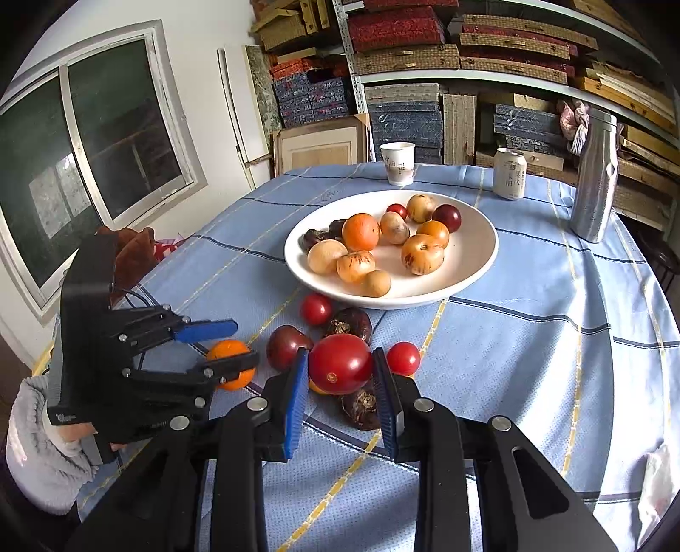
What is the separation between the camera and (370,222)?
29.7 centimetres

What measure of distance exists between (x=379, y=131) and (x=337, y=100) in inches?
13.19

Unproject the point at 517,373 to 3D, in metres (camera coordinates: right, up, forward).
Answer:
(0.142, -0.068, 0.170)

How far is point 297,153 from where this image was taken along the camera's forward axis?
4.630 feet

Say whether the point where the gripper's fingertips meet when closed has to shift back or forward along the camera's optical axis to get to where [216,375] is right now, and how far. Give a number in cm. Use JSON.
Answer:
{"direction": "forward", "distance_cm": 3.8}

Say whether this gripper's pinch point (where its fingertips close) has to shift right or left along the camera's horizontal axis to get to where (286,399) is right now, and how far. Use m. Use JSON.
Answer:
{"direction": "left", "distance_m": 0.019}

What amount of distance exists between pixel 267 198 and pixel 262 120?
124.1 centimetres

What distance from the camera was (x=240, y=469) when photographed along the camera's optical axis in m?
0.048

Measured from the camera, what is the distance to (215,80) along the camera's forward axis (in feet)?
3.317

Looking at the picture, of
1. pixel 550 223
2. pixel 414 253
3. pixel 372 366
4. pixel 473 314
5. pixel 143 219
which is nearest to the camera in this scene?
pixel 372 366

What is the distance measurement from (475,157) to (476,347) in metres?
1.258

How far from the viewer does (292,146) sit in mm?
1404

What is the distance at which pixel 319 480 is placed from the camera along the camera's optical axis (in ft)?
0.468

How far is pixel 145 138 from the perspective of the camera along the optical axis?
2.980 feet

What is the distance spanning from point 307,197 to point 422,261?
371 mm

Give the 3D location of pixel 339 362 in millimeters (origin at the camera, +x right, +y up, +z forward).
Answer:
(-1, -32, 113)

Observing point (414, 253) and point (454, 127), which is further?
point (454, 127)

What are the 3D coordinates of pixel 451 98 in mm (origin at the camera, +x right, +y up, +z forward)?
(535, 932, 938)

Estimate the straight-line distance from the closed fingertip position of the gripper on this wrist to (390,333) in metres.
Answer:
0.111

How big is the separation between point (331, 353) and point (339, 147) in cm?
141.4

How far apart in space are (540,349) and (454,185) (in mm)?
397

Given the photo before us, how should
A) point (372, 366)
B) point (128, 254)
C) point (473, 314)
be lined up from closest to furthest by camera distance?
1. point (372, 366)
2. point (473, 314)
3. point (128, 254)

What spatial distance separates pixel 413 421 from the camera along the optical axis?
0.239 ft

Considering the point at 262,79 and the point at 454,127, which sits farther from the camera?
the point at 262,79

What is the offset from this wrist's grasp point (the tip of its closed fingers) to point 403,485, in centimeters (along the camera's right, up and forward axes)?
(3.8, -9.1, 0.2)

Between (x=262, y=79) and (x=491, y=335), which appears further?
(x=262, y=79)

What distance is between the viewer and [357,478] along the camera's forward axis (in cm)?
14.1
